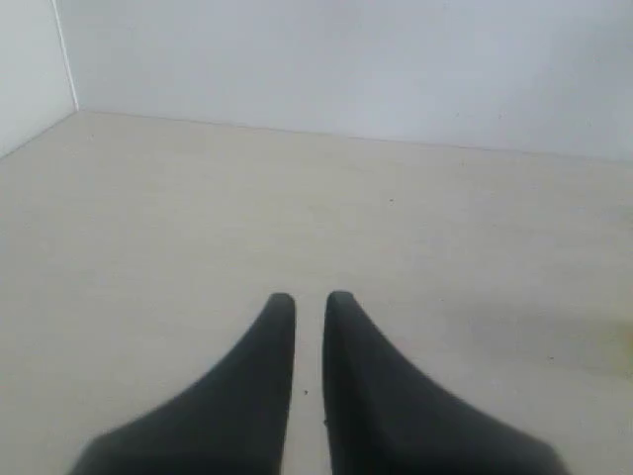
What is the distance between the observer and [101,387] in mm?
318

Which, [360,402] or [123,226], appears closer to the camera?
[360,402]

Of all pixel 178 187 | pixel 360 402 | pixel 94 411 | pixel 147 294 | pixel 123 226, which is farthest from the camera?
pixel 178 187

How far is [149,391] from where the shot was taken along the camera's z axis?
0.317 meters

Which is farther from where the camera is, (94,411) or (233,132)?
(233,132)

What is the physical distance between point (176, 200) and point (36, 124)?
0.258m

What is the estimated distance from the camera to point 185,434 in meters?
0.056

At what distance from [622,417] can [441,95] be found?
16.58 inches

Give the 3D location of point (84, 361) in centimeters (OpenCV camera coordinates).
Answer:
(-15.7, 10.0, 33.5)

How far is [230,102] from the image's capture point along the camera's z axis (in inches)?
26.39

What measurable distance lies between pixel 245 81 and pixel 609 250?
0.465 m

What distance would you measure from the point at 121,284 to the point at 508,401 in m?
0.304

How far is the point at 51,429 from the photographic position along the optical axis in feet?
0.959

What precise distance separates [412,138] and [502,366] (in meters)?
0.383

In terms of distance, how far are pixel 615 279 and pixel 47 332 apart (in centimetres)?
46.6

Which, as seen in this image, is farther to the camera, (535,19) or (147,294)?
(535,19)

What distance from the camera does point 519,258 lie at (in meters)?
0.454

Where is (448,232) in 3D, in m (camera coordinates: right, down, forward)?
(0.134, 0.016, 0.487)

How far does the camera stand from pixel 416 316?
15.13 inches

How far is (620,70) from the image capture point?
580 mm

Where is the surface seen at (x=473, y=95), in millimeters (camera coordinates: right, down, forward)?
(201, -152, 620)

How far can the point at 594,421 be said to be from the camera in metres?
0.312

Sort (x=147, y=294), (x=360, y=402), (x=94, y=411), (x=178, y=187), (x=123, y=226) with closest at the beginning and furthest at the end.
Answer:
(x=360, y=402)
(x=94, y=411)
(x=147, y=294)
(x=123, y=226)
(x=178, y=187)
